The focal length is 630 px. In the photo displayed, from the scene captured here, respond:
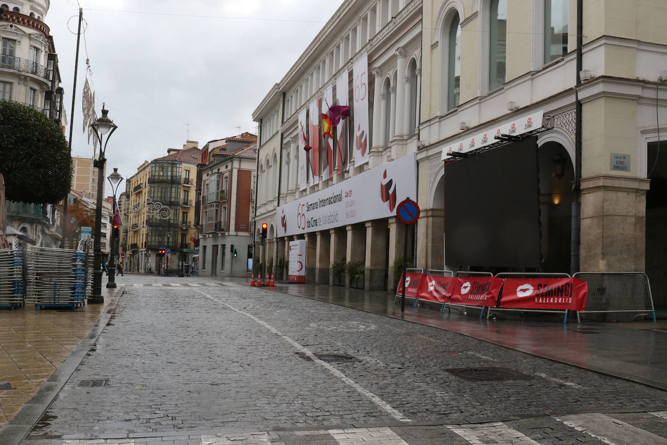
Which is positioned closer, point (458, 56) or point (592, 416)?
point (592, 416)

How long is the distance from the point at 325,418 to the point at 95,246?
13.1 meters

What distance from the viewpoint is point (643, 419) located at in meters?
5.46

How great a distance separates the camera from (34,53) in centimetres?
5247

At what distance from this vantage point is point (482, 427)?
5.16m

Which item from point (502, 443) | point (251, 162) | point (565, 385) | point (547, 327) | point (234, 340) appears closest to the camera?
point (502, 443)

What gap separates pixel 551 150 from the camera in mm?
18688

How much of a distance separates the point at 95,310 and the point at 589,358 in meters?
11.2

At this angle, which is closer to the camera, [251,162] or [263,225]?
[263,225]

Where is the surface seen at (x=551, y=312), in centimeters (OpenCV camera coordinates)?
(492, 202, 1416)

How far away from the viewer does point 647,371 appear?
7699 mm

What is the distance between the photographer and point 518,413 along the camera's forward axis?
18.5ft

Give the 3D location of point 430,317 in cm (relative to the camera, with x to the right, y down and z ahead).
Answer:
(232, 227, 1501)

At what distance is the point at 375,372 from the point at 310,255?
33588 millimetres

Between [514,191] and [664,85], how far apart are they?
4.34 metres

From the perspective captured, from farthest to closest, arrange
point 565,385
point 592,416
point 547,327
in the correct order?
1. point 547,327
2. point 565,385
3. point 592,416

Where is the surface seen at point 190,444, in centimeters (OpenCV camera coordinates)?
(-103, 159, 448)

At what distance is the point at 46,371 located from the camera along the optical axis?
685 centimetres

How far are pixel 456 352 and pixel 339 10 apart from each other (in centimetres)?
3021

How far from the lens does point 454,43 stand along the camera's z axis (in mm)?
23312

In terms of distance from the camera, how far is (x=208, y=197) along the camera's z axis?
76.0 metres

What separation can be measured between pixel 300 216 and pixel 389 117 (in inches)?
524

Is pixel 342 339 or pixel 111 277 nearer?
pixel 342 339
